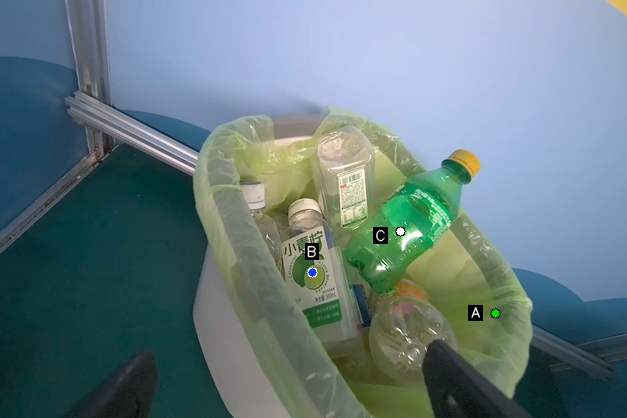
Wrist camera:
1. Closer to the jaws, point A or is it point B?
Point B
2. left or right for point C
Right
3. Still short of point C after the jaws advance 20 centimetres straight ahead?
No
